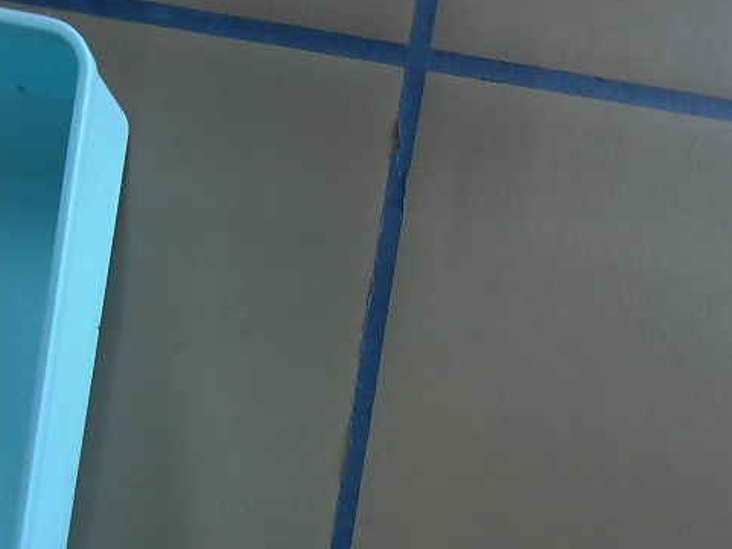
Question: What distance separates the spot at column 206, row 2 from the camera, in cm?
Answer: 32.7 cm

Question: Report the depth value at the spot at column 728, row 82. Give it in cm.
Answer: 36.0 cm

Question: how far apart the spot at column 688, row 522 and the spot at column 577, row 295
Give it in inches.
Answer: 5.3 in

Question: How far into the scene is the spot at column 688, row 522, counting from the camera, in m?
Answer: 0.371 m

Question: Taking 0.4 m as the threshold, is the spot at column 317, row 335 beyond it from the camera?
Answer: nope

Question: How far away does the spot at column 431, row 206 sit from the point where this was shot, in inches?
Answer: 13.6 in

